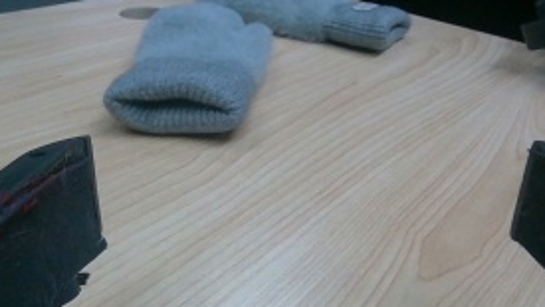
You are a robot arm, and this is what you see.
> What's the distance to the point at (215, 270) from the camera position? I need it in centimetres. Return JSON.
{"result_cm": 17.5}
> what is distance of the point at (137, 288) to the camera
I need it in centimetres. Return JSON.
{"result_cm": 16.5}
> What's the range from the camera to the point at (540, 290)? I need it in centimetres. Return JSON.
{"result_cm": 17.6}
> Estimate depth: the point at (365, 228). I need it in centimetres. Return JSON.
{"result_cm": 20.0}
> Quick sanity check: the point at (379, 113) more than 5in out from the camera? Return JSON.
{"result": true}
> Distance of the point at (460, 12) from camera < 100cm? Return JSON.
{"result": true}
